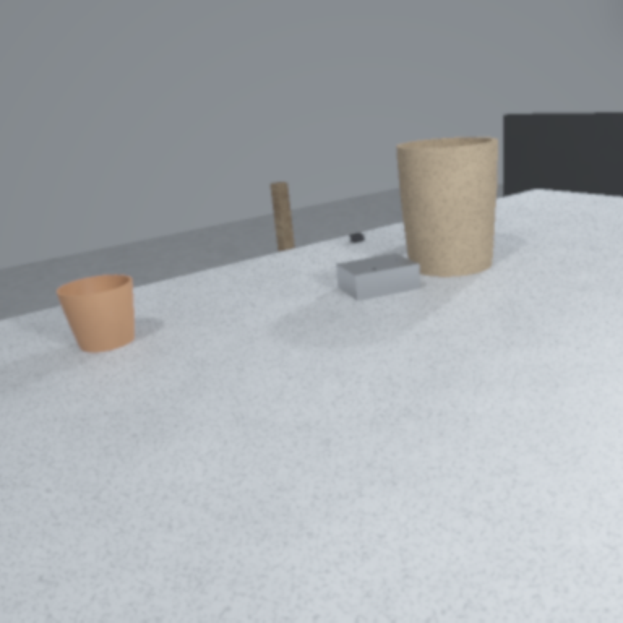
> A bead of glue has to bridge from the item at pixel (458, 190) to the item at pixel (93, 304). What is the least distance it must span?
25.7 centimetres.
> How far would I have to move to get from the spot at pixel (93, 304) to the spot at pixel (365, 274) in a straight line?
22.0 centimetres.
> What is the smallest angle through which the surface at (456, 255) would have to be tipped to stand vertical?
4 deg.
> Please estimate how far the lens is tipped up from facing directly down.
71 deg.
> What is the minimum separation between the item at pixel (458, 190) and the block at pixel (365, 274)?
1.7 centimetres.
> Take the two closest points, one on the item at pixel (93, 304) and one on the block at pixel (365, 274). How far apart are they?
18.0 centimetres.
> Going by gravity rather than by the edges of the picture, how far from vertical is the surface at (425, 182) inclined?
2 deg.
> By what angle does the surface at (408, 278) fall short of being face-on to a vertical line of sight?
90 deg.
